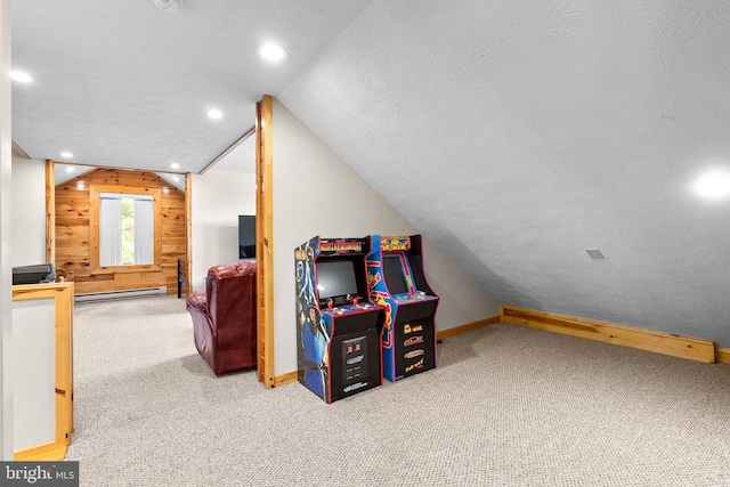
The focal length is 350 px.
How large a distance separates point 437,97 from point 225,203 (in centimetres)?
515

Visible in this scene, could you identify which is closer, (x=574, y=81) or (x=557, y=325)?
(x=574, y=81)

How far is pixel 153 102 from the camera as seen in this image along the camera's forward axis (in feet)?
9.83

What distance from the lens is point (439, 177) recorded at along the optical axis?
2822mm

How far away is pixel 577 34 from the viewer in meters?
1.52

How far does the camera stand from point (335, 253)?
2.73 m

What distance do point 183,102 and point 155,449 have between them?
2619 millimetres

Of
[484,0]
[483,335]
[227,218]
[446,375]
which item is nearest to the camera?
[484,0]

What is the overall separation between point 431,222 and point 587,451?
2.24 metres

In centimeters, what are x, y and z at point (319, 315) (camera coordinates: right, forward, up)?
(-33, 254, -52)

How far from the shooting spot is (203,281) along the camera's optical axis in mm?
6082

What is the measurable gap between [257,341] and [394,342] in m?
1.19

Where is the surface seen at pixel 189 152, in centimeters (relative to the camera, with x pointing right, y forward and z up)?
(-233, 464, 121)

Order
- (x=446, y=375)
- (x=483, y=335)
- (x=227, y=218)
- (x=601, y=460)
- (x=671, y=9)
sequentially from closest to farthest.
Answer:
(x=671, y=9) < (x=601, y=460) < (x=446, y=375) < (x=483, y=335) < (x=227, y=218)

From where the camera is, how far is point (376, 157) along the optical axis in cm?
300

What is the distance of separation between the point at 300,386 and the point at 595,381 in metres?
2.37

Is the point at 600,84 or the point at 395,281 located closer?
the point at 600,84

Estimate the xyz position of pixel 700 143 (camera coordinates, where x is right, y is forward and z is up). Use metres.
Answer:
(1.60, 1.66, 0.48)

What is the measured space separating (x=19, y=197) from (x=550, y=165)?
6687mm

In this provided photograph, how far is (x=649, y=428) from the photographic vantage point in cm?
210

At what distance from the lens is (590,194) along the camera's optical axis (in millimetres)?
2254

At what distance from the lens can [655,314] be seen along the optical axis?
318 cm

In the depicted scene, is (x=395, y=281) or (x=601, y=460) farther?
(x=395, y=281)
